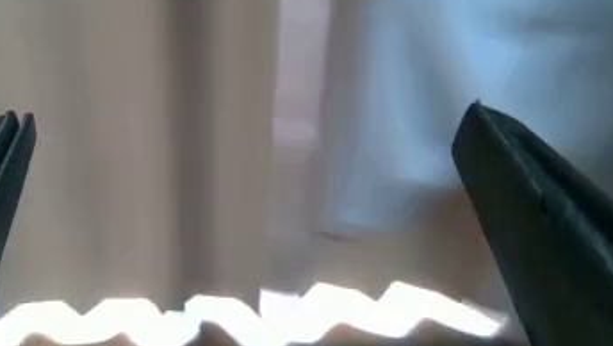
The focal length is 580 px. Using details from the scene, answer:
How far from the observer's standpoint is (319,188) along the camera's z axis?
3.638 ft

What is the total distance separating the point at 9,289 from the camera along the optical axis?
1.191 metres

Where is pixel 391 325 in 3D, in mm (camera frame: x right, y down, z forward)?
(177, 336, 1363)

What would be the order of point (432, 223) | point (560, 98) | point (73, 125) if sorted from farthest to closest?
point (432, 223), point (73, 125), point (560, 98)

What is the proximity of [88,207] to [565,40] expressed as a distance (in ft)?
2.677

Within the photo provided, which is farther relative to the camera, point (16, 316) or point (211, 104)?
point (16, 316)

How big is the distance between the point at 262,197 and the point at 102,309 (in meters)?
0.487

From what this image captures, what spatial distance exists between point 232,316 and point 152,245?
26.9 cm

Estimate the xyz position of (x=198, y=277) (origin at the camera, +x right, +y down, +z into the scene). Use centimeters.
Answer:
(-23.7, 22.6, 126.0)

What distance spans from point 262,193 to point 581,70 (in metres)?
0.573

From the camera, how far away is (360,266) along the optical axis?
131.5 cm

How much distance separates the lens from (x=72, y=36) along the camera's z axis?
0.839 meters

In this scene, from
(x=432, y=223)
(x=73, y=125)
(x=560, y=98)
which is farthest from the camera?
(x=432, y=223)

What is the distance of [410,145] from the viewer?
3.056 ft

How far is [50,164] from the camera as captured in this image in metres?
0.986

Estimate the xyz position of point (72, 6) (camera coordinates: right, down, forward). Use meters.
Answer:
(-0.344, -0.246, 0.809)

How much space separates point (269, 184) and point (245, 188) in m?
0.047

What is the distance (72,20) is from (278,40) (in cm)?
31.6

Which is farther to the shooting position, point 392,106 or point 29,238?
point 29,238

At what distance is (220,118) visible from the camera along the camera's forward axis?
3.253ft

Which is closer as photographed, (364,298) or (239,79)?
(239,79)

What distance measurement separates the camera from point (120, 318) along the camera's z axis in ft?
4.203

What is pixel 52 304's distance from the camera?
1.246m
